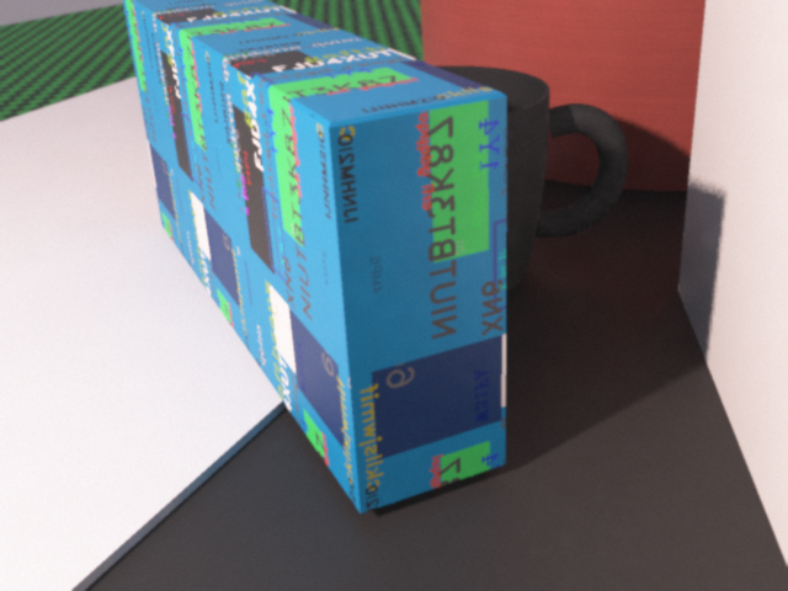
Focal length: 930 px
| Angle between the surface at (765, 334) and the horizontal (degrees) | 90 |
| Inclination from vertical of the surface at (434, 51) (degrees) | 2 |
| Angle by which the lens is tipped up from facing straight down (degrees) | 64 |
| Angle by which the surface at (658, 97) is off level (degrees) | 89 |
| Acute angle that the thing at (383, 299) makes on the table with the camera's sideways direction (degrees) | 65 |
